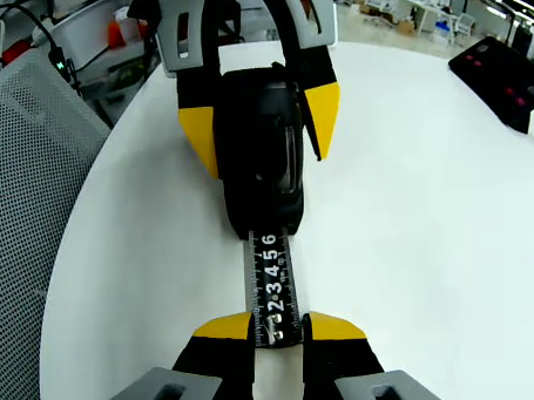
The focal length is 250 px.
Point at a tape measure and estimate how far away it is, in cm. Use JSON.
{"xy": [275, 299], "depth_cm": 12.0}
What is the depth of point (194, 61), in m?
0.12
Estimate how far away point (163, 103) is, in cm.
28.8
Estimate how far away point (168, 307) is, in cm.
12.9
